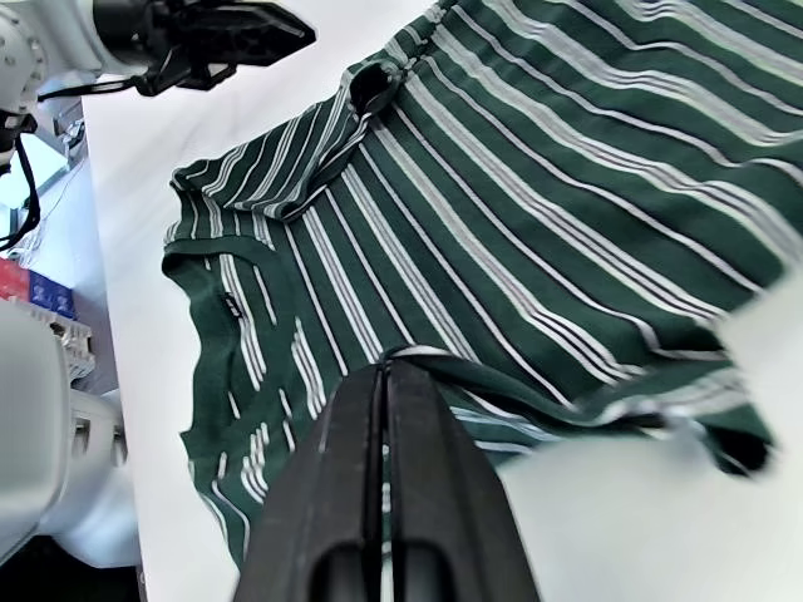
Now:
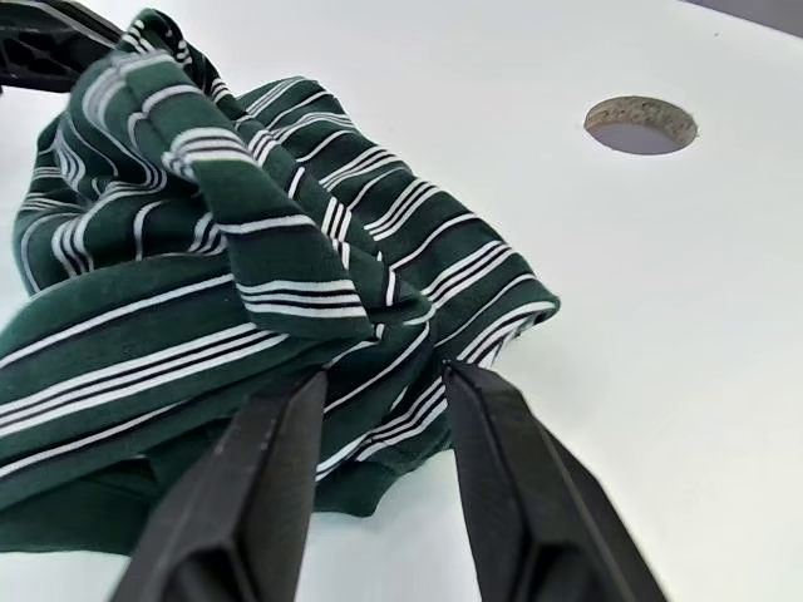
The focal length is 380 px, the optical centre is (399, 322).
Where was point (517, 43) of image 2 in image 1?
out of view
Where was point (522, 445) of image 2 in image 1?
on the gripper
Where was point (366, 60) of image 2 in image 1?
out of view
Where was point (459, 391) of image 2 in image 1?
on the gripper
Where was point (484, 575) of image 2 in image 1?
on the gripper
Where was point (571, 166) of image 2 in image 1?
out of view
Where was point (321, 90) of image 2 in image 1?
out of view
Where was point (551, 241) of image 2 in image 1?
out of view
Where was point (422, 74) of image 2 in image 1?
out of view
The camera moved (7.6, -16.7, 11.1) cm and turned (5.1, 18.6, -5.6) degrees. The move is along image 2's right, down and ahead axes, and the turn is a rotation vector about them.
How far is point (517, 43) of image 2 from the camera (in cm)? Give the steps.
Same point in image 1: out of view, so can't triangulate
Estimated depth ≈ 26.6 cm
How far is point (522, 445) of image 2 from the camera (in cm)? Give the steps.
Same point in image 1: it moves with the camera, so can't triangulate
Estimated depth ≈ 6.5 cm
